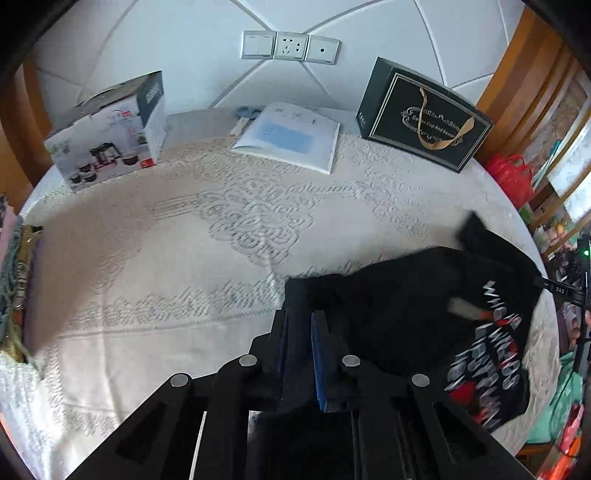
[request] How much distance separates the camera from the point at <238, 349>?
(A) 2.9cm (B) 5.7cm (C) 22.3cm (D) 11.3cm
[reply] C
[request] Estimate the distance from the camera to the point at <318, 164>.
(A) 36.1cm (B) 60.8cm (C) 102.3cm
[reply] A
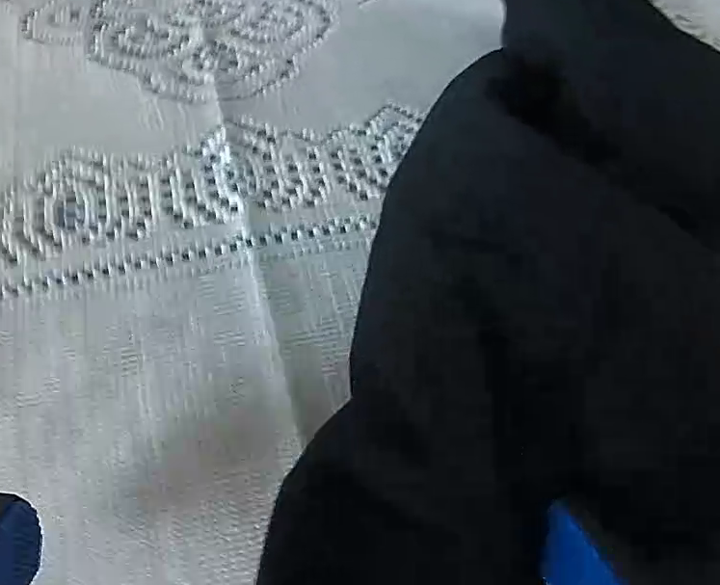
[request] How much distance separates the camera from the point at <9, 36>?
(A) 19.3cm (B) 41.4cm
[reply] A
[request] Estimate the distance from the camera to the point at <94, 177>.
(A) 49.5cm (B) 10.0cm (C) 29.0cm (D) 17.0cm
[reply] D
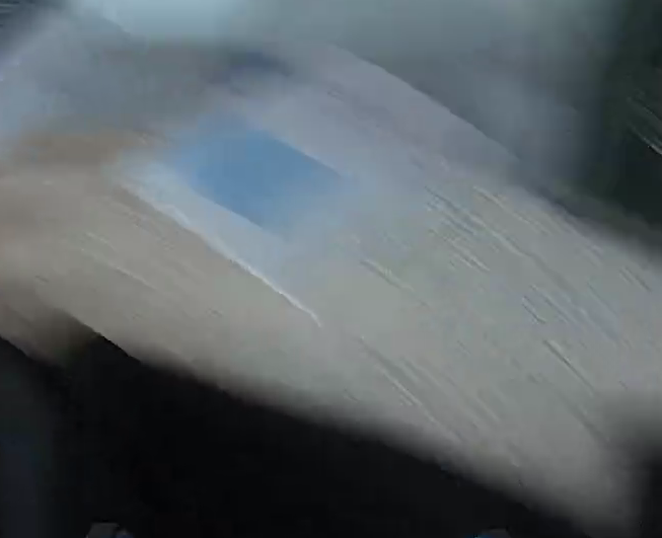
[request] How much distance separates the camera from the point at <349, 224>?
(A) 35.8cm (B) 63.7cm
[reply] A
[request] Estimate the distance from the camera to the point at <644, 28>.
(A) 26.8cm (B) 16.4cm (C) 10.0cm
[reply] A
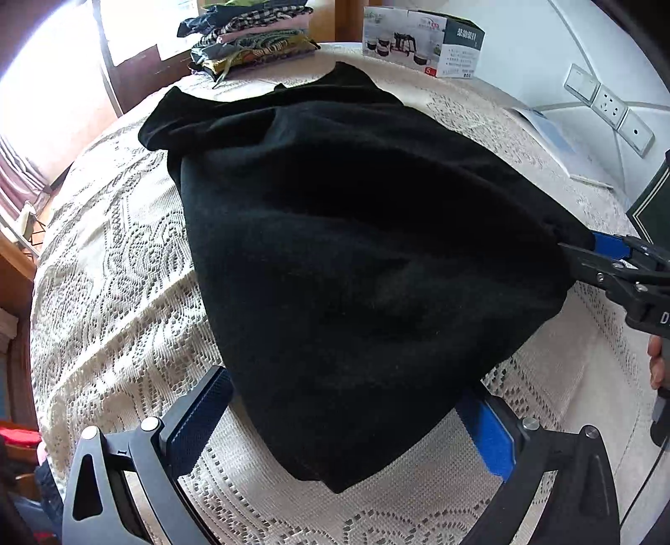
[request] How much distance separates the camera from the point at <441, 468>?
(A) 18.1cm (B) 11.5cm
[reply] B
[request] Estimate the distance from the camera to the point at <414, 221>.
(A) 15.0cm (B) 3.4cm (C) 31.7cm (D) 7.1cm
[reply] A
